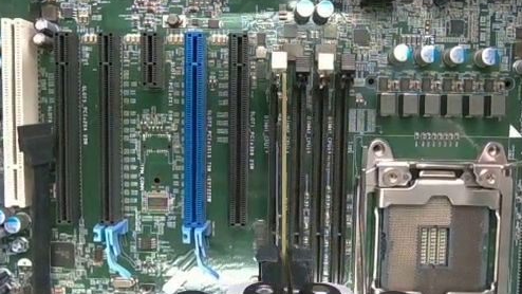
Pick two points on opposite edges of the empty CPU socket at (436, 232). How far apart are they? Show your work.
Actual size ≈ 6.8 cm
Endpoints: (373, 230), (511, 235)
Size in pixels = √((511 − 373)² + (235 − 230)²) = 138 px
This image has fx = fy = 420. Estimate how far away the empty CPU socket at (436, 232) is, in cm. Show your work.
Distance = focal length × actual size / size in pixels = 420 × 6.8 / 138 = 20.7 cm
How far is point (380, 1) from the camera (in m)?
0.195
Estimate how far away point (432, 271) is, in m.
0.203
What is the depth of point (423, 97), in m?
0.197
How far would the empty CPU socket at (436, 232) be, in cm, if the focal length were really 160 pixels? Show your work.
Distance = focal length × actual size / size in pixels = 160 × 6.8 / 138 = 7.9 cm
